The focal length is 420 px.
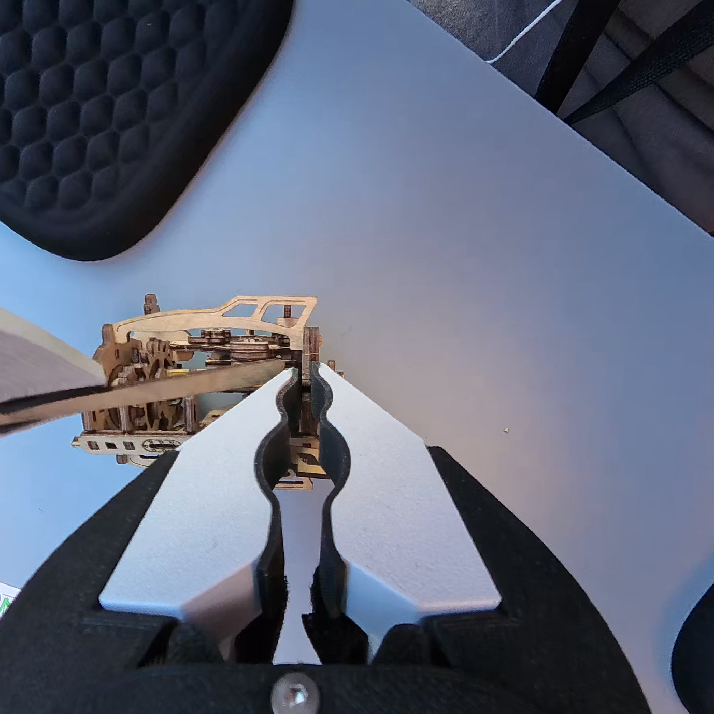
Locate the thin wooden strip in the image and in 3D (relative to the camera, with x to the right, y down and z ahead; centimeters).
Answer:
(145, 391), at (-5.6, 0.9, 10.3)

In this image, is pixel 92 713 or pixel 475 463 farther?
pixel 475 463

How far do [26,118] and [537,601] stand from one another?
262 millimetres

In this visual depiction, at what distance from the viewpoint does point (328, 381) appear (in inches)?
4.76

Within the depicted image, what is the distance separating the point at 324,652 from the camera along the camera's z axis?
0.664 feet

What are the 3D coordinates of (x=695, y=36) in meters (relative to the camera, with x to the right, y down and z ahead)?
(0.123, -0.116, 0.188)

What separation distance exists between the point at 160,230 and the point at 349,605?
0.20m

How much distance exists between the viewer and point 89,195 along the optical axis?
189mm

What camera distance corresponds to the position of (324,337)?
0.21 meters

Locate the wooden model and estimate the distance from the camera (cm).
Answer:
(224, 319), 14.8 cm

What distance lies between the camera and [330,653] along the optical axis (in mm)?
202

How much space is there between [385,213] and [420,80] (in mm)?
63

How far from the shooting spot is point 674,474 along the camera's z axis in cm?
22.6

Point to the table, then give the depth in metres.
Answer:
[484, 287], 0.222 metres

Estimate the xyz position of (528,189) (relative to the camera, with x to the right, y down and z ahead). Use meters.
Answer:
(0.080, -0.079, 0.226)

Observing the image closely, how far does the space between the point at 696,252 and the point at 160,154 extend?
0.26 metres

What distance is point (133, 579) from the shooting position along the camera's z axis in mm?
60

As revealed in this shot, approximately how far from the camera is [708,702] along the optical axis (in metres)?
0.21
